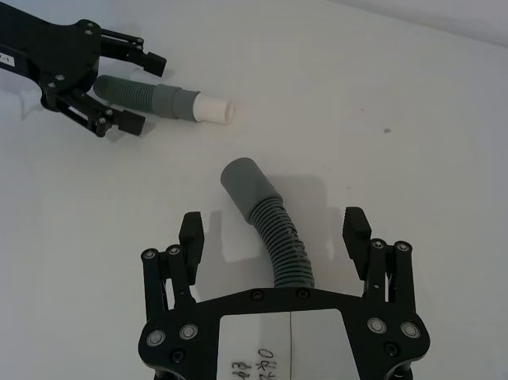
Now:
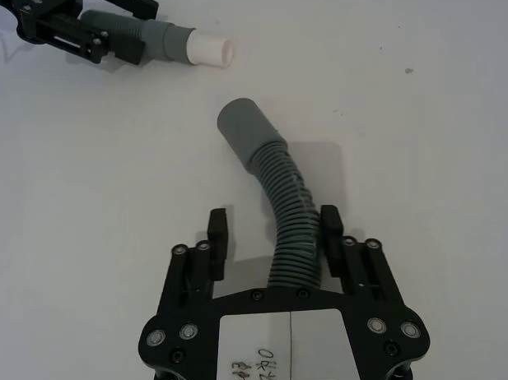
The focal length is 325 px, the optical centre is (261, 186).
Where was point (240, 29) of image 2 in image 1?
[239, 90]
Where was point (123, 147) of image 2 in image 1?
[134, 199]
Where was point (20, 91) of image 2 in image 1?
[37, 146]
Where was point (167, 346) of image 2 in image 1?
on the gripper
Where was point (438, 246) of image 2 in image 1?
hidden
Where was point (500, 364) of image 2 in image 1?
out of view
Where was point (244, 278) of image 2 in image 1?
hidden
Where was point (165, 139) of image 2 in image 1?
[173, 191]
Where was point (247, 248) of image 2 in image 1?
hidden
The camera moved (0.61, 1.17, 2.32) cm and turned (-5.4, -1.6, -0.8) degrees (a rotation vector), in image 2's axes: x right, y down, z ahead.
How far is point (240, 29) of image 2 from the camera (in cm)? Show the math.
Same point in image 1: (239, 90)
Lens distortion: small
Corrected for the turn = (239, 90) rotated by (5.4, 1.6, 0.8) degrees = (249, 56)
Disparity in y = 56 - 29 = 27 px
Pixels from centre = 56 - 186 = -130 px
Depth = (focal length * move down - pixels from centre * move ahead) / disparity = (325 * 1.17 - (-130) * 2.32) / 27 = (380.25 - (-301.6)) / 27 = 681.85 / 27 = 25.3 cm
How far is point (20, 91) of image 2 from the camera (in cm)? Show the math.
Same point in image 1: (37, 146)
Lens distortion: small
Corrected for the turn = (37, 146) rotated by (5.4, 1.6, 0.8) degrees = (47, 112)
Disparity in x = 47 - 20 = 27 px
Pixels from centre = 47 - 261 = -214 px
Depth = (focal length * move right - pixels from centre * move ahead) / disparity = (325 * 0.61 - (-214) * 2.32) / 27 = (198.25 - (-496.48)) / 27 = 694.73 / 27 = 25.7 cm
